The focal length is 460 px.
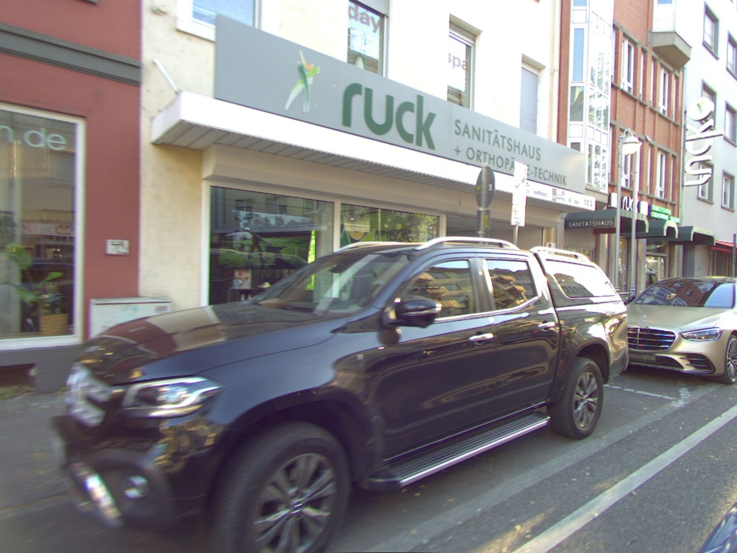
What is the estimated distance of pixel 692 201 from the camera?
17556 millimetres

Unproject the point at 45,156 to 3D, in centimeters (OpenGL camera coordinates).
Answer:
(-506, 181, -739)

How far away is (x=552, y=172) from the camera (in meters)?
9.13

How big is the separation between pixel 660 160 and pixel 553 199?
9492 millimetres

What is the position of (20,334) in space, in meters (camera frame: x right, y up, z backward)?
(-4.17, -0.67, -5.67)

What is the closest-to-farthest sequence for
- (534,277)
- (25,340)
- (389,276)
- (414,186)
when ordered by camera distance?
1. (389,276)
2. (534,277)
3. (25,340)
4. (414,186)

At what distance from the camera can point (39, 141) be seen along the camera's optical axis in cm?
643

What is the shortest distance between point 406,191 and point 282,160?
2.33m

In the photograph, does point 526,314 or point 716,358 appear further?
point 716,358

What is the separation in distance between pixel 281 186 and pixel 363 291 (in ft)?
13.4

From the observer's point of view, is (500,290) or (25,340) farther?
(25,340)

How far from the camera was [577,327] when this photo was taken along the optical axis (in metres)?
4.09

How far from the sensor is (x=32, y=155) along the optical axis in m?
7.25

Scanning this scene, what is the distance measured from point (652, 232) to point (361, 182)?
396 inches

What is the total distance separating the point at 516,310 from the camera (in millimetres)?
3544

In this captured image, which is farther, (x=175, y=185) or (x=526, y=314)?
(x=175, y=185)

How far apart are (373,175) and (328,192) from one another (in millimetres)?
783

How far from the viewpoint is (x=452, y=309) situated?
3.59 m

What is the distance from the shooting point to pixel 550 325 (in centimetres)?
389

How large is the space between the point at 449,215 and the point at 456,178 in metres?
1.98

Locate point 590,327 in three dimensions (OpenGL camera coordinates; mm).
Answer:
(2086, -461, -4211)

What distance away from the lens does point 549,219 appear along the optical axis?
1055 centimetres

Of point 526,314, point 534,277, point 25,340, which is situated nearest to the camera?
point 526,314
